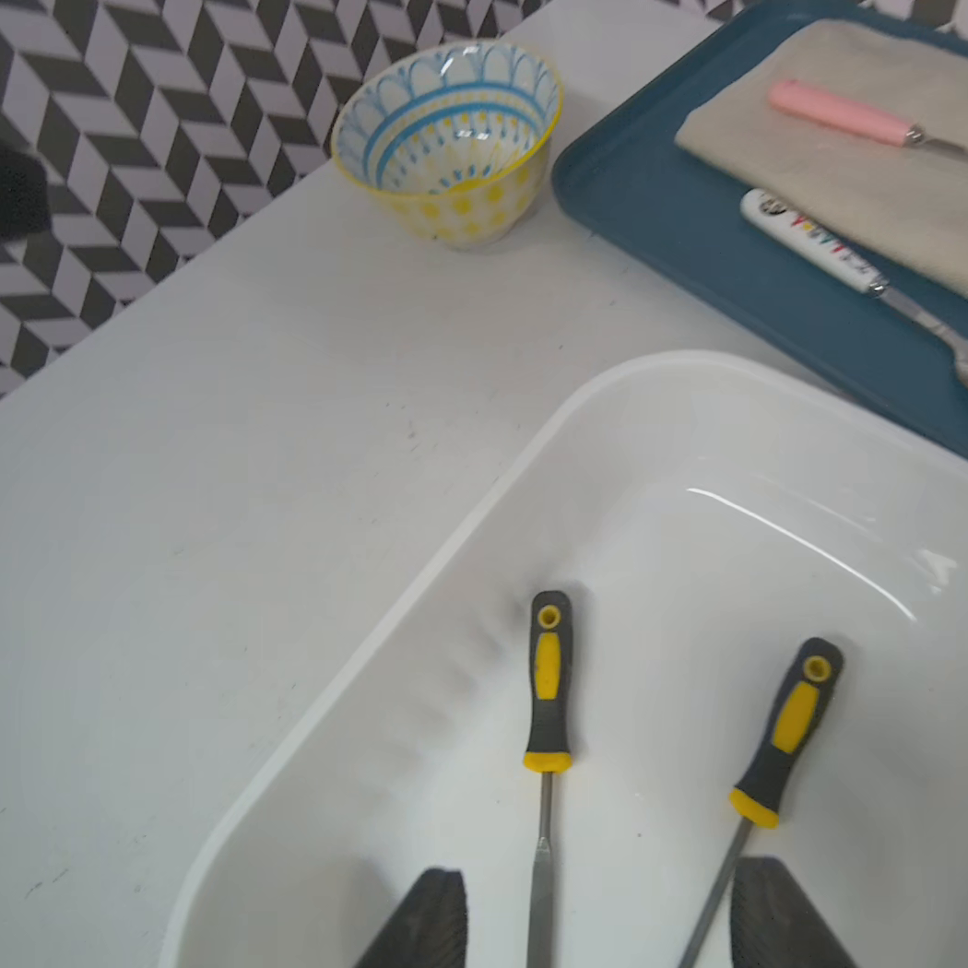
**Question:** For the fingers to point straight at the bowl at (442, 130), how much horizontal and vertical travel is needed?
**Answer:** About 2.7 inches left and 4.7 inches up.

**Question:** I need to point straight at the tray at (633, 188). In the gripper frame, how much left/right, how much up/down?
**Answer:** Go 1.7 inches right and 3.5 inches up.

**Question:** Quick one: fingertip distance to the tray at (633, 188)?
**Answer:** Something like 13.0 inches.

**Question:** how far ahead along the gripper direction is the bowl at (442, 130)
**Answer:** 14.7 inches.

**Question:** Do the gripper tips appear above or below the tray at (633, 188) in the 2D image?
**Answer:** In the 2D image, the gripper tips are below the tray at (633, 188).

